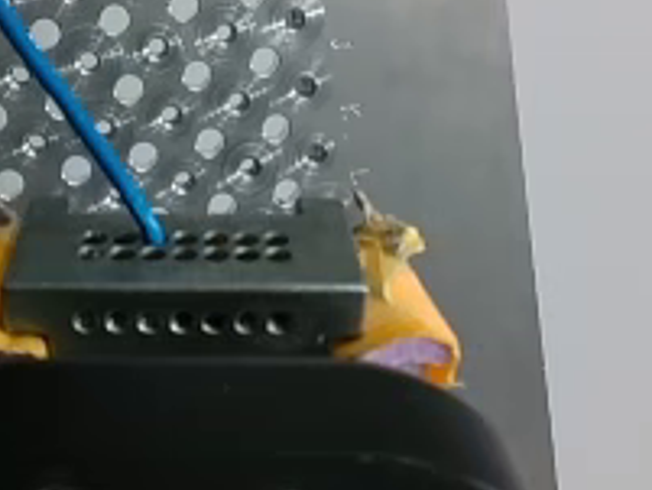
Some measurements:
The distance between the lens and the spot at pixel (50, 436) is three inches.
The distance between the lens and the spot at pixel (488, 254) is thirteen inches.
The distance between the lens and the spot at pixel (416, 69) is thirteen inches.
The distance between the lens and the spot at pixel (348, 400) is three inches.
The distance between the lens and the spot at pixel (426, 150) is thirteen inches.
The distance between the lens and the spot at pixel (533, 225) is fourteen inches.
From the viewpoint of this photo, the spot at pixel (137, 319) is five inches away.
